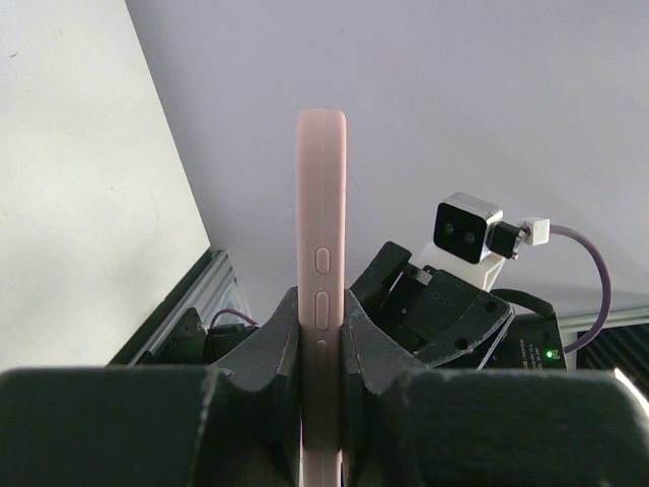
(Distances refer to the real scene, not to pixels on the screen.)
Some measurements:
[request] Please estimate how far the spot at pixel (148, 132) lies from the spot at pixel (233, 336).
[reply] 36.0 centimetres.
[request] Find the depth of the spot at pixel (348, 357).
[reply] 8.4 centimetres.
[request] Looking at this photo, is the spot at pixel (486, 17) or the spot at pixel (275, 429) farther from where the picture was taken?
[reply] The spot at pixel (486, 17).
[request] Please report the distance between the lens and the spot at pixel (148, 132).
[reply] 64.2 centimetres.
